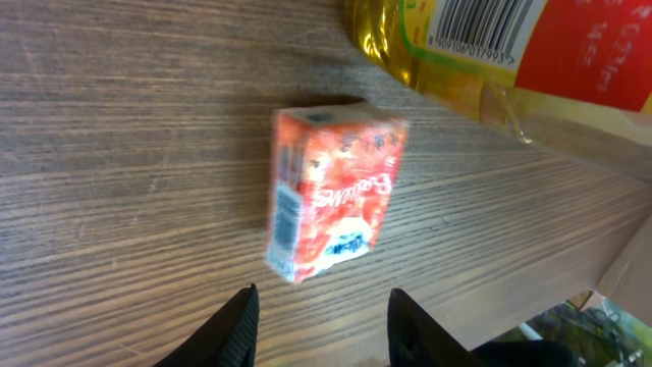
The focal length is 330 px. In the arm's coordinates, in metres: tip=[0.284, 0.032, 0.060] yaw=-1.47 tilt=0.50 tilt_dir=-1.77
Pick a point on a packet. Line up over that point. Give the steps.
Packet: pixel (338, 143)
Where the gripper would land: (273, 222)
Gap right in the image ≈ 0.023 m
Gap up in the image ≈ 0.032 m
Image right, in the arm's axes = (cos(yaw), sin(yaw)) = (cos(-1.47), sin(-1.47)) = (0.101, -0.995)
Image up, in the arm's axes = (-sin(yaw), cos(yaw)) = (0.995, 0.101)
Move = gap right · image right + gap up · image up = 0.023 · (0.101, -0.995) + 0.032 · (0.995, 0.101) = (0.034, -0.020) m
Target = tip + move = (0.284, 0.032) + (0.034, -0.020) = (0.318, 0.012) m
Length of the move = √(0.034² + (-0.020)²) = 0.039 m
Lined up before moving (within 0.02 m)? 0.039 ≥ 0.02, so no
